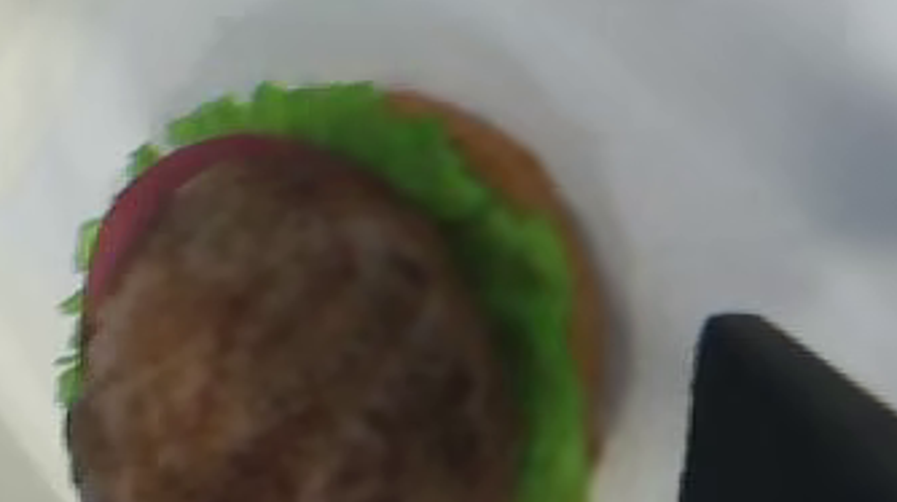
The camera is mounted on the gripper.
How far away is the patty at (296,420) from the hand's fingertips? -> My estimate: 9.0cm.
